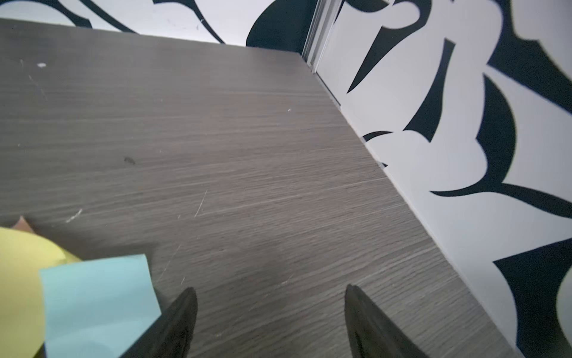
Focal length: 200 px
[INFO] the blue page at pixel (99,303) depth value: 13 cm
[INFO] camera range gap the spot at pixel (195,15) over the spot at pixel (45,321): 25 cm
[INFO] the spot at pixel (42,171) range from camera: 18 cm
